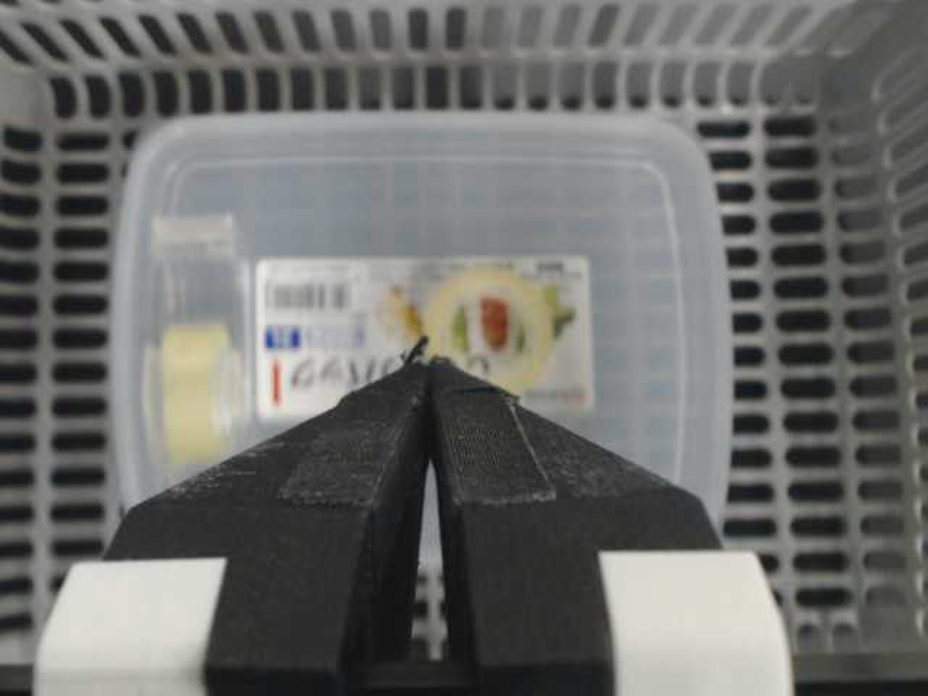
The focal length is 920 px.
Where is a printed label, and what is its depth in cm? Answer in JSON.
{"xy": [340, 319], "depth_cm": 31.1}
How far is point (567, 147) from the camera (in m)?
0.322
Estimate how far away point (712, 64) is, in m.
0.394
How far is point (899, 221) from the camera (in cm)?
37.6
